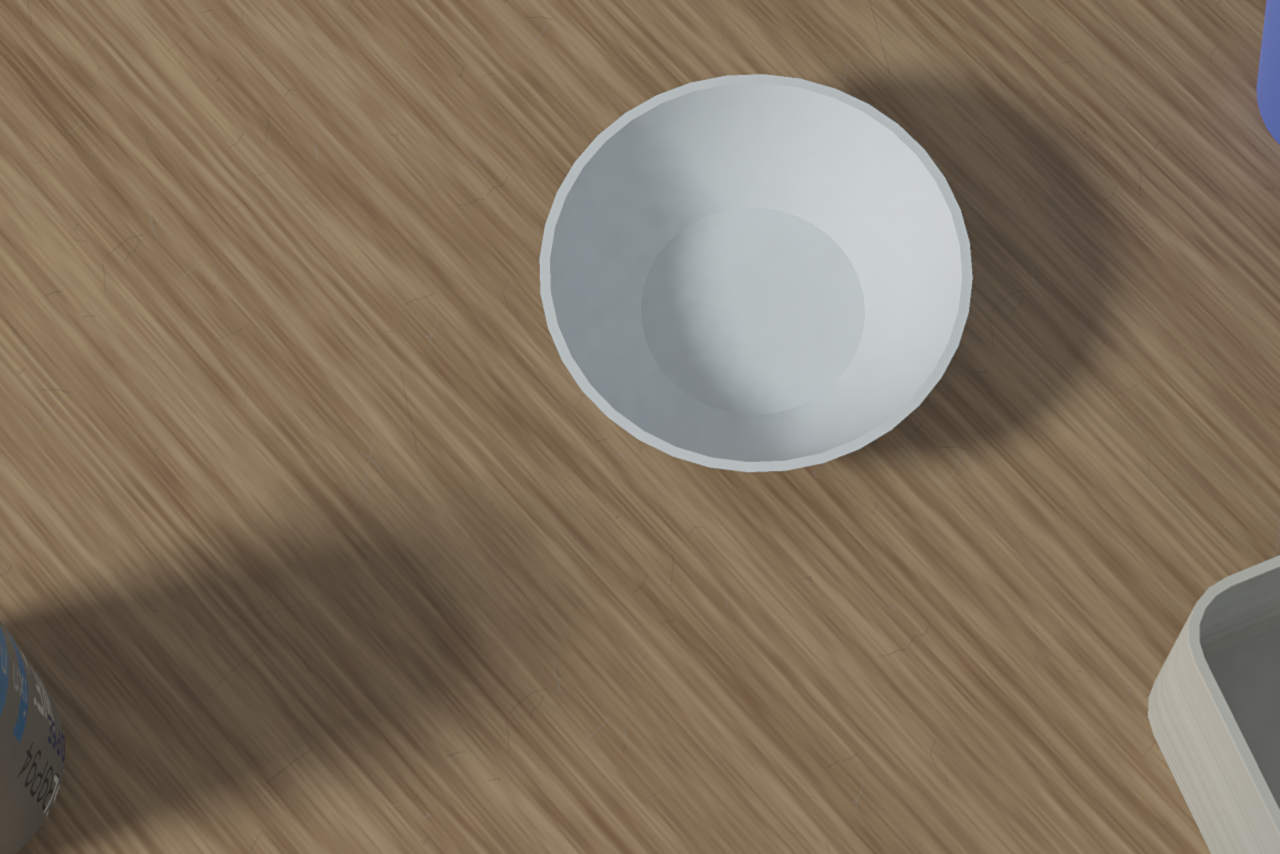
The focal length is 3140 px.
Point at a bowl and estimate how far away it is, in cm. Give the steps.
Pixel: (755, 273)
Endpoints: (540, 273), (971, 273)
Span in pixels = 971 - 540 = 431 px
Real span ≈ 12.6 cm
Distance from the camera = focal length · real span / span in pixels = 3140 · 12.6 / 431 = 91.8 cm
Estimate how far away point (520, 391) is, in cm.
94.4
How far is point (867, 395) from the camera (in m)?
0.929
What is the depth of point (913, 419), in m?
0.940
